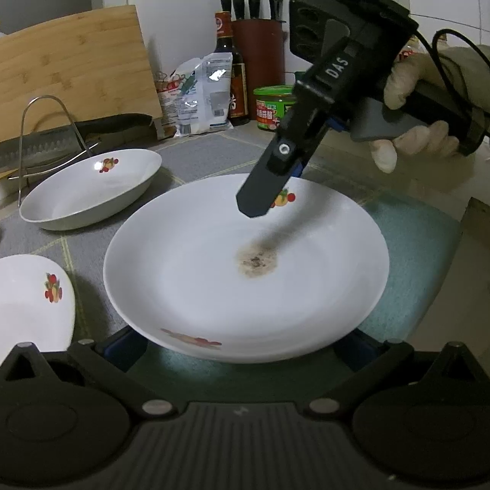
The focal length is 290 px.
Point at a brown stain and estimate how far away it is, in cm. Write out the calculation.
Pixel: (257, 260)
Opposite edges: (237, 264), (276, 255)
Size in the image = √((276 − 237)² + (264 − 255)²) = 40 px
Actual size ≈ 2.8 cm
Distance = focal length × actual size / size in the image = 290 × 2.8 / 40 = 20.3 cm
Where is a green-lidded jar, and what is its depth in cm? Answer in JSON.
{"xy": [274, 100], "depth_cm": 43.5}
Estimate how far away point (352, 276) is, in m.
0.167
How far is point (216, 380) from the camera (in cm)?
13.4
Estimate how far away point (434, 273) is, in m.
0.180
